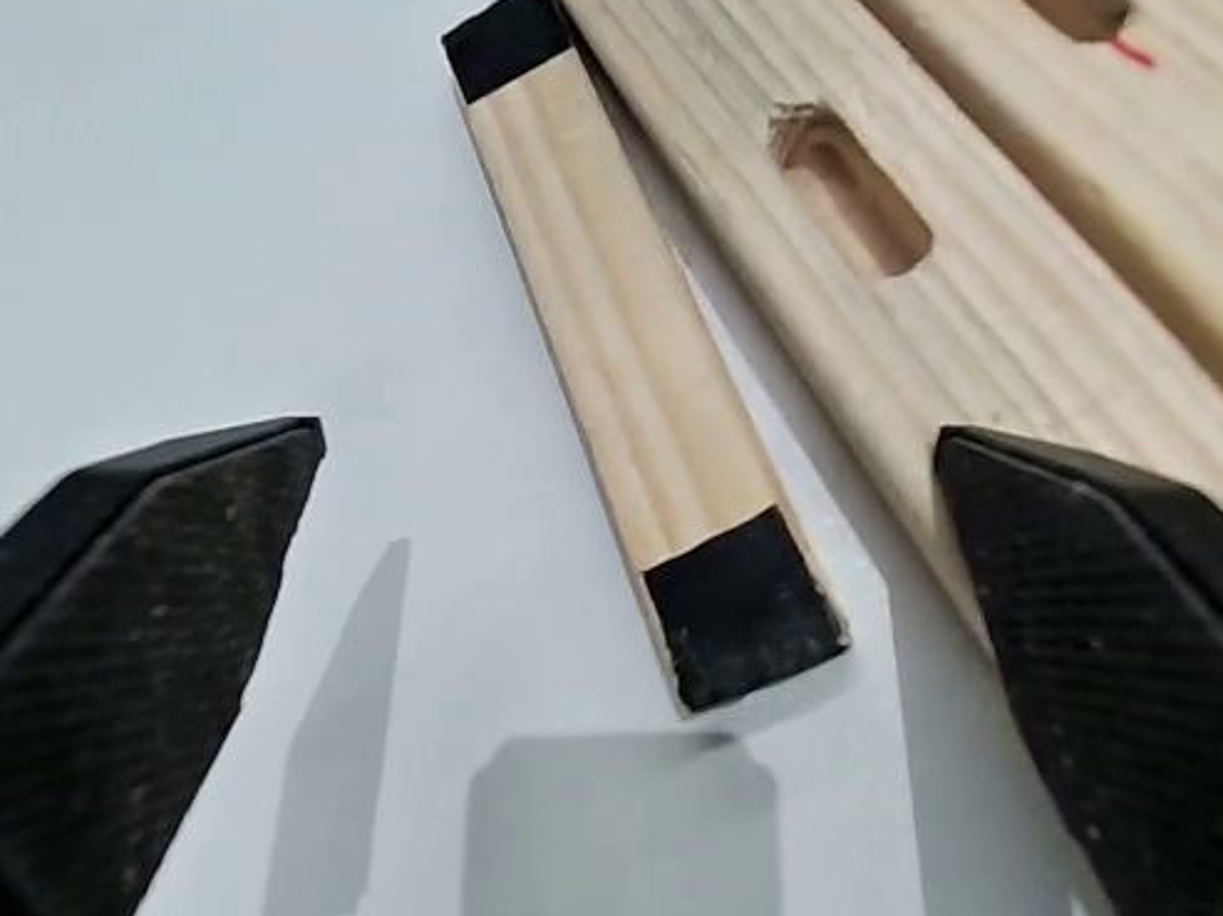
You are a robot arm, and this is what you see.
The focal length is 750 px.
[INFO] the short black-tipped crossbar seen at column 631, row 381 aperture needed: 2.6 cm
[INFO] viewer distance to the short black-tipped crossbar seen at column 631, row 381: 12.3 cm
